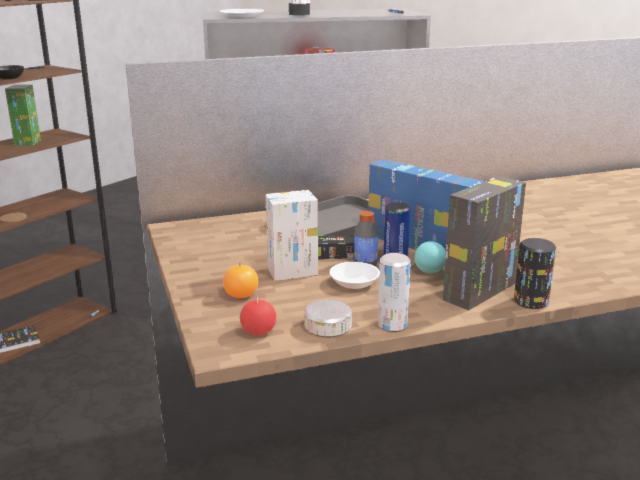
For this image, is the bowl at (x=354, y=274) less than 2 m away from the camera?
Yes

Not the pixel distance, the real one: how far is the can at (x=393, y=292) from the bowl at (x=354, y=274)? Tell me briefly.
Just about 0.25 m.

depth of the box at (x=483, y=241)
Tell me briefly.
I'd estimate 1.35 m.

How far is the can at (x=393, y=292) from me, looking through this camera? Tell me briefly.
1.27 m.

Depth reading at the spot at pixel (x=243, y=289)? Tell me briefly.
It's roughly 1.40 m from the lens.

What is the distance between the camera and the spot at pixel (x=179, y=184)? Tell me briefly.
Maybe 1.82 m.

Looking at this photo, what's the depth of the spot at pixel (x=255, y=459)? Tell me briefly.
2.14 m or so.

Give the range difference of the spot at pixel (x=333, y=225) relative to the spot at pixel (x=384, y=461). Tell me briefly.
Just about -0.34 m.

